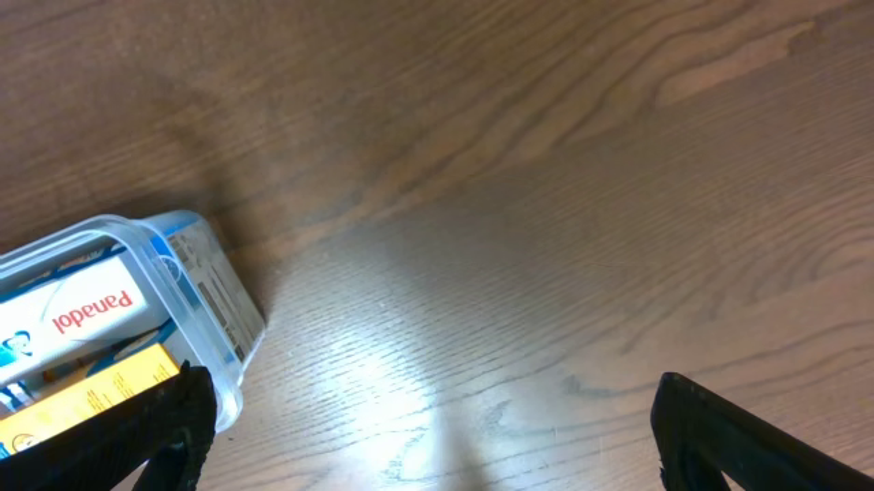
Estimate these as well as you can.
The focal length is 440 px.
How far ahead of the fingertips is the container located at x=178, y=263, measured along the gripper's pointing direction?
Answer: 15.2 cm
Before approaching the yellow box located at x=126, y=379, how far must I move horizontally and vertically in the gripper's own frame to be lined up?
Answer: left by 17.4 cm; down by 10.2 cm
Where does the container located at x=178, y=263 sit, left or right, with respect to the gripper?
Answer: left
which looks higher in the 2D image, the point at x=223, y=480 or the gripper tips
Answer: the gripper tips
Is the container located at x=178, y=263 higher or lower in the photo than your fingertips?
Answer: higher
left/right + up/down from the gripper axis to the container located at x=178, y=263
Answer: left by 14.7 cm; down by 4.4 cm
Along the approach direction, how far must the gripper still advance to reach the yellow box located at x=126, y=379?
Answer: 12.0 cm
